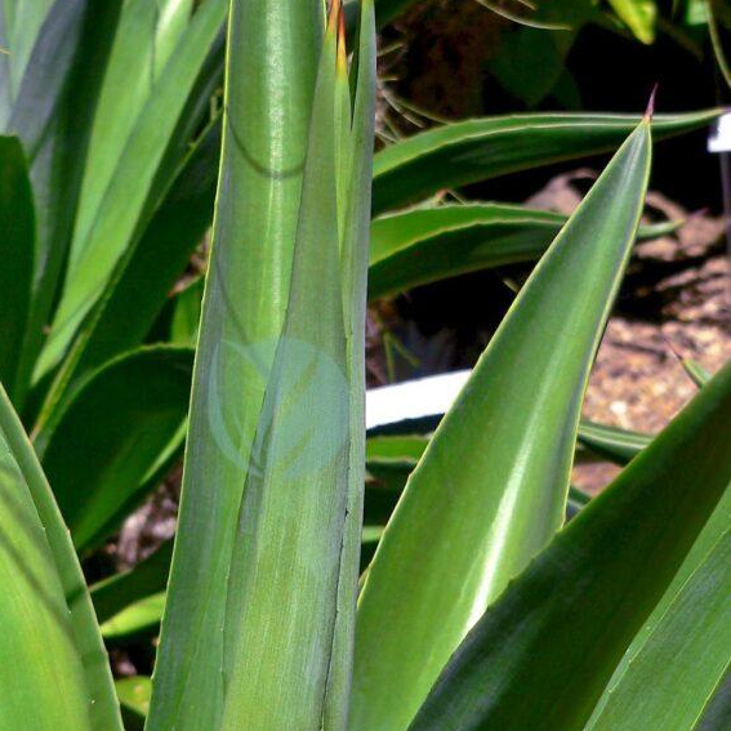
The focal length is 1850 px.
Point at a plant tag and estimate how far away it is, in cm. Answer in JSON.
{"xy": [413, 401], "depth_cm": 140.9}
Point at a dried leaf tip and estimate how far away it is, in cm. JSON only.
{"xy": [341, 43], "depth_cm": 84.4}
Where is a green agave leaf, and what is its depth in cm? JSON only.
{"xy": [357, 322], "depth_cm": 91.2}
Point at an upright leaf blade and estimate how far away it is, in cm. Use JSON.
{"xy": [487, 477], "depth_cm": 102.3}
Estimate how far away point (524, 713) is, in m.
0.765
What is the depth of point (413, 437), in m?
1.539
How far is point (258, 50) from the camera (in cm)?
105.4
